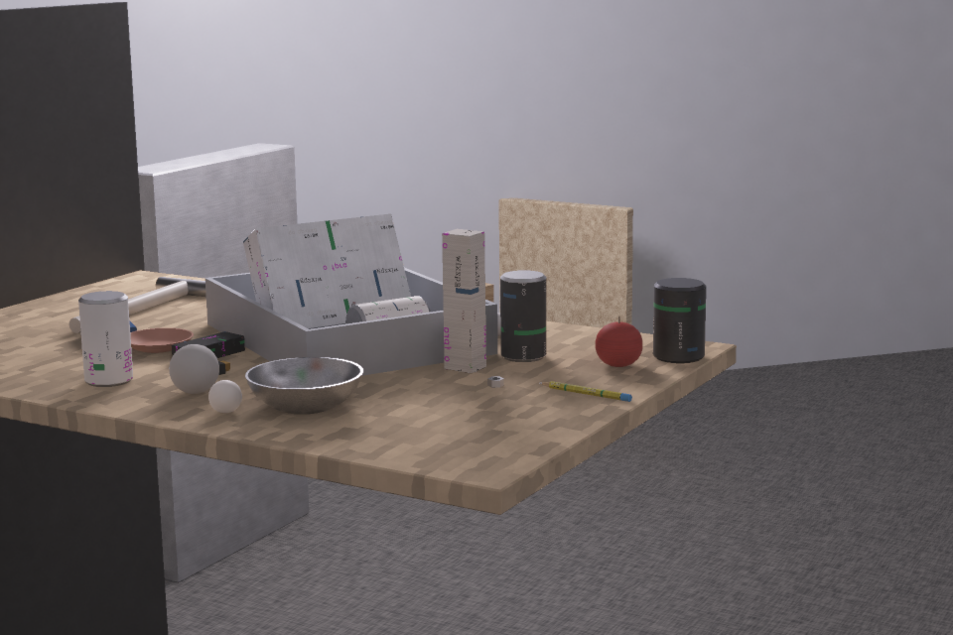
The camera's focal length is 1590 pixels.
Prompt: Who's closer to the camera, the ball located at (194, 369) or pixel (826, 289)? Return JSON.
Response: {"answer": "ball located at (194, 369)"}

Prompt: Range to the bowl located at (159, 339) (centimeters)? Return JSON.
Response: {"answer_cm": 240}

Prompt: camera to pixel (337, 254) distance pls
Answer in centimeters. Return JSON.
Response: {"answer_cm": 240}

Prompt: what depth is pixel (591, 0) at
Answer in centimeters. Return JSON.
Response: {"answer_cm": 495}

